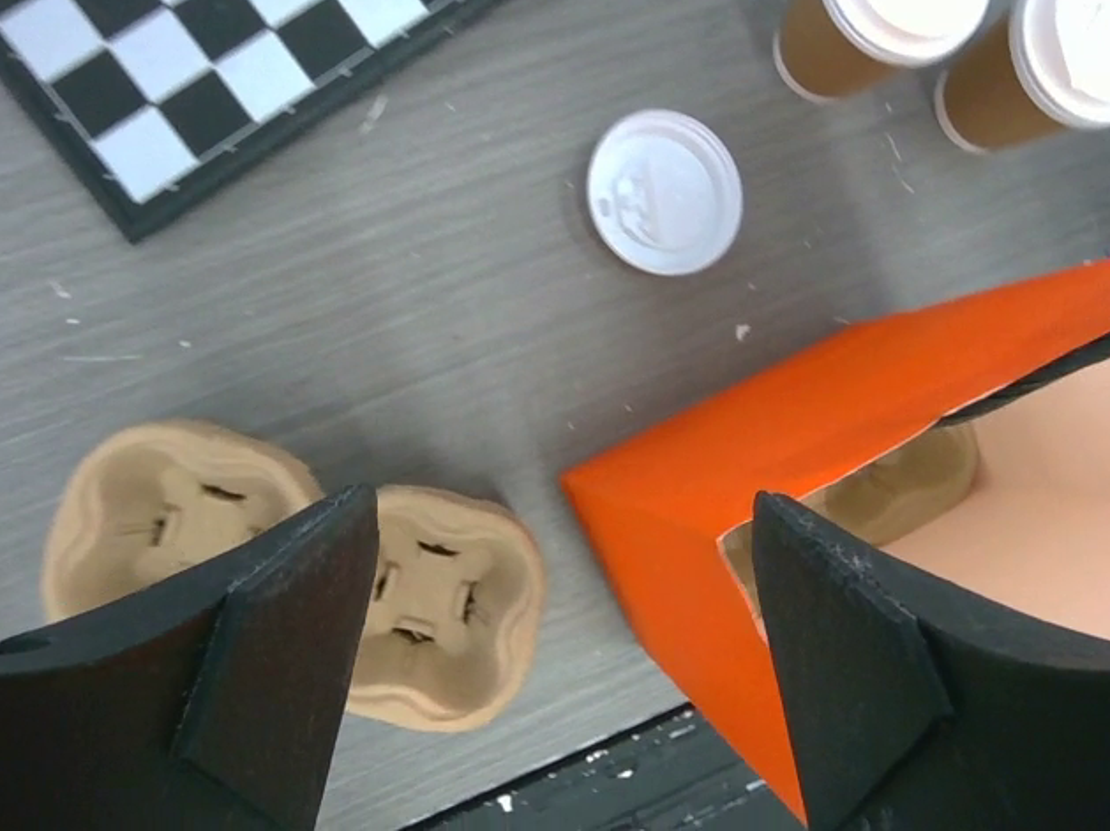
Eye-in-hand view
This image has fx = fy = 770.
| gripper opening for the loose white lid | 9.1 centimetres |
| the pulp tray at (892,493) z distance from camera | 42.4 centimetres |
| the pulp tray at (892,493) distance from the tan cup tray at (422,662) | 26.8 centimetres |
